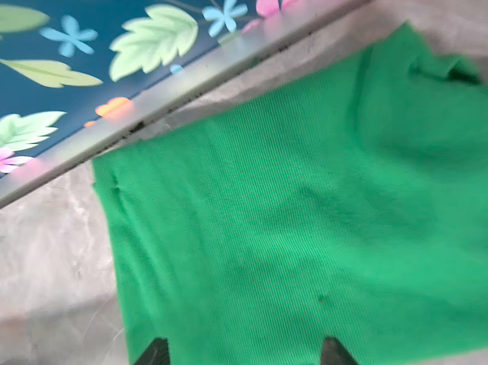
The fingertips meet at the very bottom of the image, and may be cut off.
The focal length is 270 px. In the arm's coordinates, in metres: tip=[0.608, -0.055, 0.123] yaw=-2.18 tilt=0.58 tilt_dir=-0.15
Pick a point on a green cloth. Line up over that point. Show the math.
Green cloth: at (386, 208)
Spot straight below the gripper: (271, 289)
Offset right in the picture ≈ 0.066 m
Offset up in the picture ≈ 0.049 m
Picture right, in the arm's axes = (cos(yaw), sin(yaw)) = (cos(-2.18), sin(-2.18)) = (-0.572, -0.820)
Picture up, in the arm's axes = (-sin(yaw), cos(yaw)) = (0.820, -0.572)
Move = offset right × picture right + offset up × picture up = 0.066 × (-0.572, -0.820) + 0.049 × (0.820, -0.572) = (0.002, -0.082) m
Goal = tip + move = (0.608, -0.055) + (0.002, -0.082) = (0.610, -0.137) m
Distance to move = √(0.002² + (-0.082)²) = 0.082 m
Lined up to begin with (within 0.02 m)? 0.082 ≥ 0.02, so no
